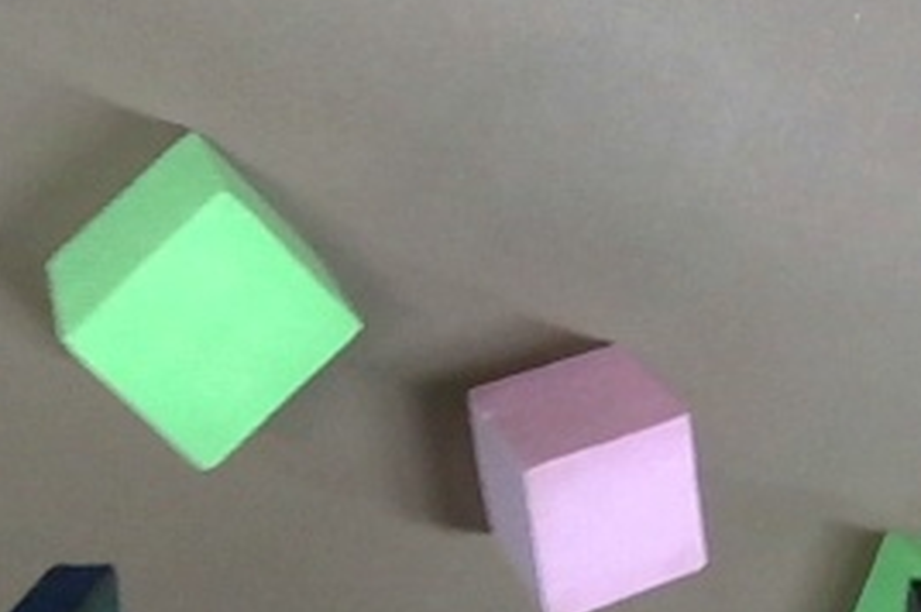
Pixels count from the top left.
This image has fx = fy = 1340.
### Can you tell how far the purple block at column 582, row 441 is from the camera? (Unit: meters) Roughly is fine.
0.43 meters

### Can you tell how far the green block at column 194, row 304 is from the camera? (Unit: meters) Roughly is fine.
0.36 meters

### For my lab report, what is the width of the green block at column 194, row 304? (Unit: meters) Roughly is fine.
0.08 meters

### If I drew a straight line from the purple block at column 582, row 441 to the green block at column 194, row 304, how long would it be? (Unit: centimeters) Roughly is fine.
14 centimeters

